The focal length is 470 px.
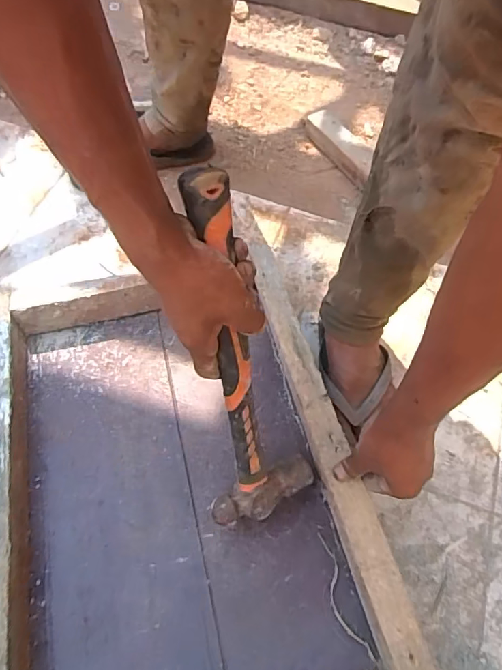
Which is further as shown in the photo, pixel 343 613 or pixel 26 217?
pixel 26 217

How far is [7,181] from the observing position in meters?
0.830

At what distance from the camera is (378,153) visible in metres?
0.460

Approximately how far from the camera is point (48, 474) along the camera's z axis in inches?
22.24

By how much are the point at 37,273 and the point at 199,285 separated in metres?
0.508

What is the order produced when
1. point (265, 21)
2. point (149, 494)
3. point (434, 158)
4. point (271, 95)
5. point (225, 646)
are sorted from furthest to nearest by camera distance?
point (265, 21), point (271, 95), point (149, 494), point (225, 646), point (434, 158)

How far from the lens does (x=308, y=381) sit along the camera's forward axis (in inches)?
22.73

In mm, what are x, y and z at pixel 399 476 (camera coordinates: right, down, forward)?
(136, 130, 433)

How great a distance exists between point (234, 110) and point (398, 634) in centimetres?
92.7

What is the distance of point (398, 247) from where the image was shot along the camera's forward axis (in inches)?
19.30

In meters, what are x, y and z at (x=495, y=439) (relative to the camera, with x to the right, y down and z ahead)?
(0.340, 0.145, 0.655)

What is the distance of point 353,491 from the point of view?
50.5cm

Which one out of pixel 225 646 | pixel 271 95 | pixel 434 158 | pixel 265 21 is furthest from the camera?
pixel 265 21

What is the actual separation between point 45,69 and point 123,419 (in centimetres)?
42.8

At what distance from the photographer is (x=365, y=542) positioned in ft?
1.570

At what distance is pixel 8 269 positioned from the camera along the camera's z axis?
2.437ft

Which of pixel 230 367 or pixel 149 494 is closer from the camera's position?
pixel 230 367

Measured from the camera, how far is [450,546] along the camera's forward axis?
58.3 centimetres

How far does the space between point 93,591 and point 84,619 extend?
2.6 centimetres

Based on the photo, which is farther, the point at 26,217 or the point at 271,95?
the point at 271,95

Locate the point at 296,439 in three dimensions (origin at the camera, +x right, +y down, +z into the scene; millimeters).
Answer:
(58, 132, 598)

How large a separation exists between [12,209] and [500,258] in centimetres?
78.9

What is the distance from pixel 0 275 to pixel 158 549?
19.23 inches
